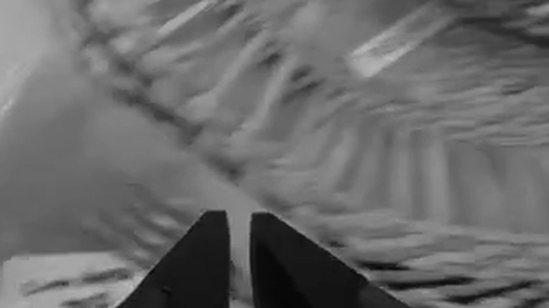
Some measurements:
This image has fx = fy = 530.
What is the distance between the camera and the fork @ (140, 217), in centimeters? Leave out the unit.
17.0
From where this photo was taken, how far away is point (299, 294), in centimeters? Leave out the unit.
7.3
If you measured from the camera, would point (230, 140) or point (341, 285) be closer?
point (341, 285)
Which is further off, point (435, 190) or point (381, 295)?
point (435, 190)
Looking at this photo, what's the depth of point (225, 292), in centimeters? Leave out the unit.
7.4
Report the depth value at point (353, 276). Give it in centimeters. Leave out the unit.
7.9
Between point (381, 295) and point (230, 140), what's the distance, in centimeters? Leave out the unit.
12.5
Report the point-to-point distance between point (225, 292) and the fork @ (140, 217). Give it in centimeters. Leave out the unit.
10.3
